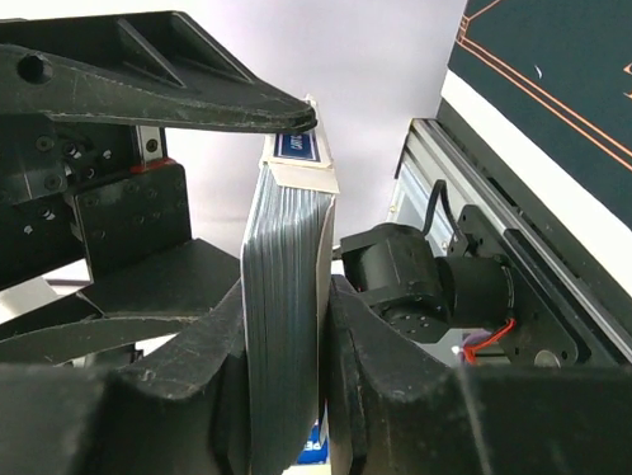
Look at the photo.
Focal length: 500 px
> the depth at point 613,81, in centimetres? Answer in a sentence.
In this image, the depth of point 613,81 is roughly 33.9 centimetres.
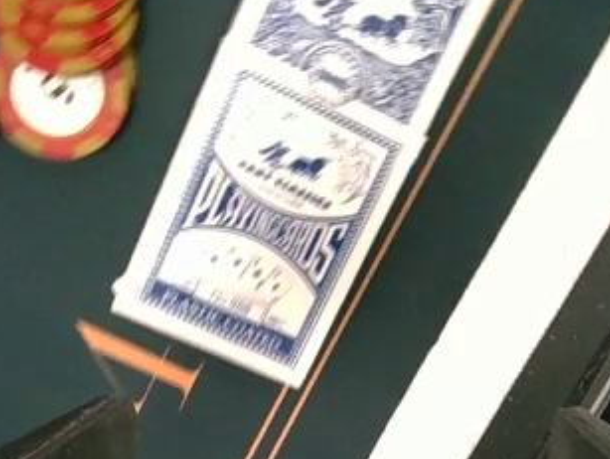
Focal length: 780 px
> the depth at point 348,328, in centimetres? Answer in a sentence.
In this image, the depth of point 348,328 is roughly 27.0 centimetres.
